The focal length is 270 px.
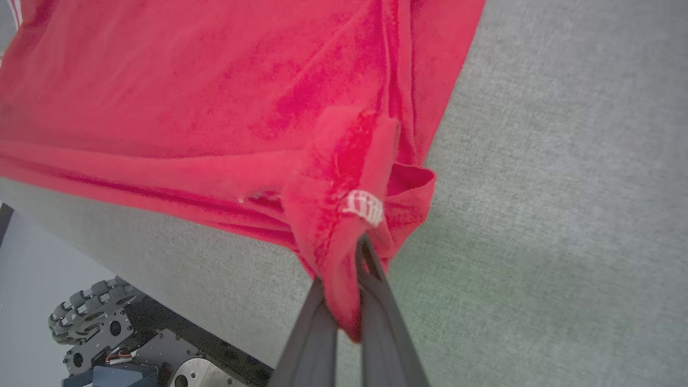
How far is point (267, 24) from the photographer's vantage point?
0.537 ft

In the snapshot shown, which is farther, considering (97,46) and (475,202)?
(97,46)

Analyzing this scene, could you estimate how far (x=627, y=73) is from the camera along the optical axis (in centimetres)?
12.9

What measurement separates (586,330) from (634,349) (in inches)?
0.90

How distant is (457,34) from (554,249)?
12.2 cm

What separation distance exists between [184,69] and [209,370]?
38.3cm

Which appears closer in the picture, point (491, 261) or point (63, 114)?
point (491, 261)

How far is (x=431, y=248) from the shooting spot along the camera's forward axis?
142 millimetres

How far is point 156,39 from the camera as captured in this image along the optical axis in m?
0.184

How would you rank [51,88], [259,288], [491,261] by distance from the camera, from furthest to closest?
[51,88] → [259,288] → [491,261]

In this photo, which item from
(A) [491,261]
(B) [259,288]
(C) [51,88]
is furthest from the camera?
(C) [51,88]

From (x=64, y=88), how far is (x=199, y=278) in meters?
0.189

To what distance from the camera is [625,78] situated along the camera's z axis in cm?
12.9

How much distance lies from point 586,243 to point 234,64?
21.8 cm

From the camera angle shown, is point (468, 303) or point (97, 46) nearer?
point (468, 303)

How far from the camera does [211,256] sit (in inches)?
6.97

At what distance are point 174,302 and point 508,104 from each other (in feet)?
0.822

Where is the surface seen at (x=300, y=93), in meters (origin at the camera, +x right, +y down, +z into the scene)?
(-0.024, -0.057, 0.154)

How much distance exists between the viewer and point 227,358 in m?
0.357

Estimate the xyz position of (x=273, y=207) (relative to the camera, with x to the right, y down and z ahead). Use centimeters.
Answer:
(-3.8, 0.8, 14.7)

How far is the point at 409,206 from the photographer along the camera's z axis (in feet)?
0.434

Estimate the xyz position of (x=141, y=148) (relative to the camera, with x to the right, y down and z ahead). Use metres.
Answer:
(-0.136, -0.030, 0.178)

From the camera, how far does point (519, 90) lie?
13.7 centimetres
